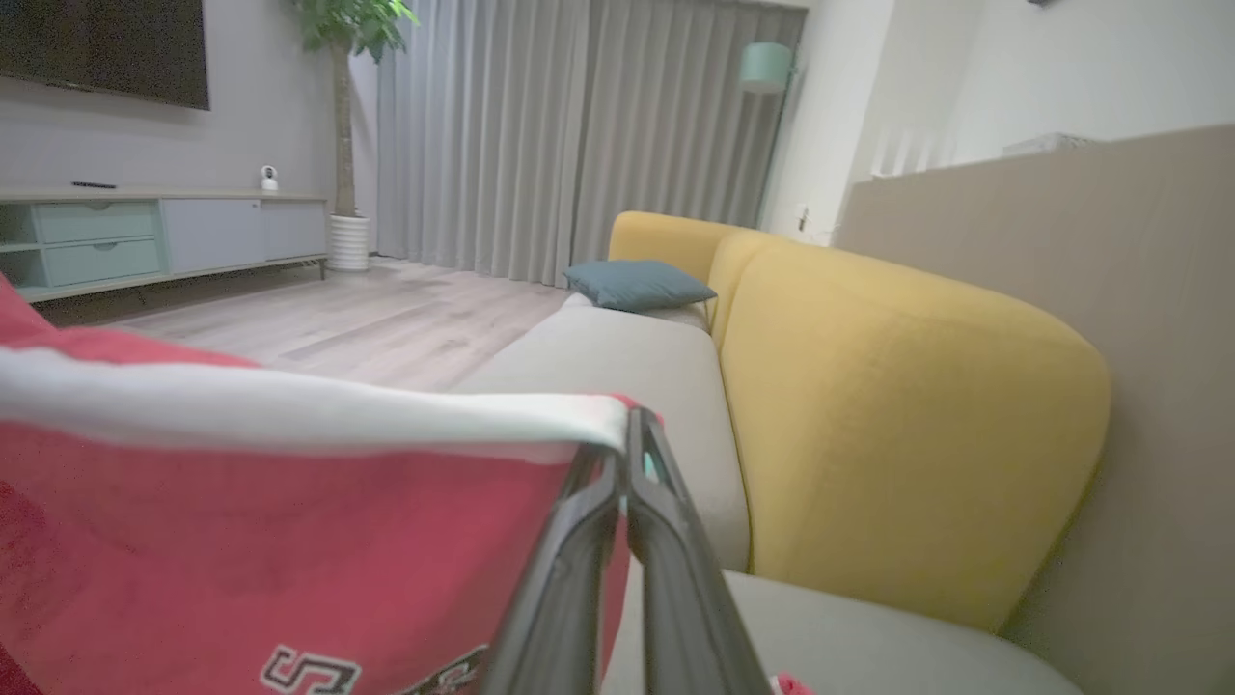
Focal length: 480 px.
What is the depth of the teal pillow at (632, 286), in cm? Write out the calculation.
Real size ~ 53.0 cm
Opposite edges: (571, 286), (706, 286)
Size in the image = 706 - 571 = 135 px
Depth = focal length * real size / size in the image = 480 * 53.0 / 135 = 188.4 cm
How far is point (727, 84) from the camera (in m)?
3.291
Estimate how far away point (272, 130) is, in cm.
271.0
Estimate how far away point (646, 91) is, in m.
3.366
